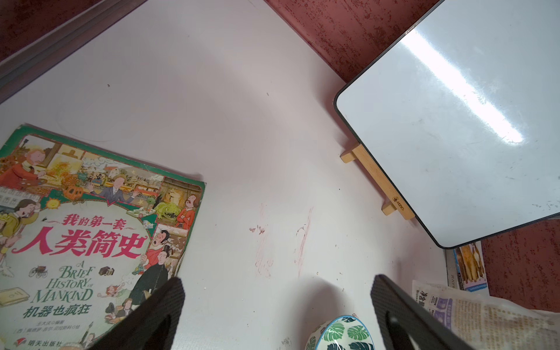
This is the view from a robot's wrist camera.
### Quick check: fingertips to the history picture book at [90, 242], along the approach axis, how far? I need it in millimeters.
I'd say 88 millimeters.

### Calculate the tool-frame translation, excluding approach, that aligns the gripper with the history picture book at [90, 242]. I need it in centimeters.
The gripper should go 19.2 centimeters left and 6.1 centimeters down.

